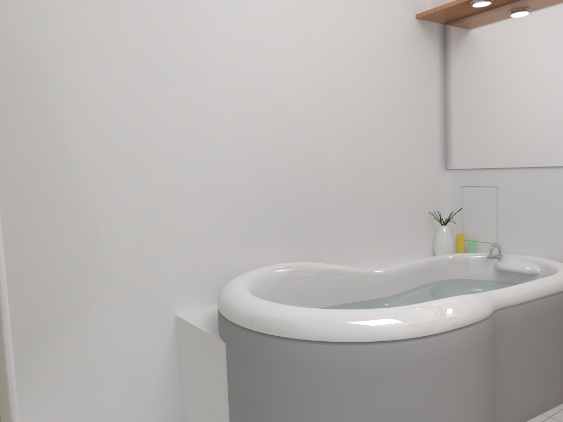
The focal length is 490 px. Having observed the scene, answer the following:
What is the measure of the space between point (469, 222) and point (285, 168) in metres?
1.31

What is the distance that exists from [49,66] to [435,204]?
2242 millimetres

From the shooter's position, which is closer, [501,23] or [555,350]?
[555,350]

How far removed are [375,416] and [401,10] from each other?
7.32 feet

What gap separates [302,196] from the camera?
2.43 meters

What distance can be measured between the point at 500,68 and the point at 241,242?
1749 millimetres

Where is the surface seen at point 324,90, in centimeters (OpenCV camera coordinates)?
(22, -61, 248)

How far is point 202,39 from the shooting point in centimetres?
209

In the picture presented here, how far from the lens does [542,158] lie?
8.41 ft

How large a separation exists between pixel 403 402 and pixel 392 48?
199 centimetres

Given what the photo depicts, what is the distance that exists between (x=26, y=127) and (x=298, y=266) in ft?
4.09

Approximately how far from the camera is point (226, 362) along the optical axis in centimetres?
172

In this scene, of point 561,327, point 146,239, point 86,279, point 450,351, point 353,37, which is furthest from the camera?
point 353,37

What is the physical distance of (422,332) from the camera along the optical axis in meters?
1.43

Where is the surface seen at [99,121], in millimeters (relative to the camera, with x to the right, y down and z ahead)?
(-696, -341, 1863)

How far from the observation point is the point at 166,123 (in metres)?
2.02

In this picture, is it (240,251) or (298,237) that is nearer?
(240,251)

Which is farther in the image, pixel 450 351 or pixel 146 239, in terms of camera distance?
pixel 146 239

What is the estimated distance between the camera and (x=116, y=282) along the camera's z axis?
1.93 metres

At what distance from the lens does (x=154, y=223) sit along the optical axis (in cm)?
200

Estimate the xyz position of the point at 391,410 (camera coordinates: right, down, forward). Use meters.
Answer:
(0.32, 0.58, 1.43)

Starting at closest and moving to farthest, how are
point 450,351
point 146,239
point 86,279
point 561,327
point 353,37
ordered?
point 450,351
point 86,279
point 146,239
point 561,327
point 353,37

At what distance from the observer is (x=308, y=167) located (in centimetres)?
244
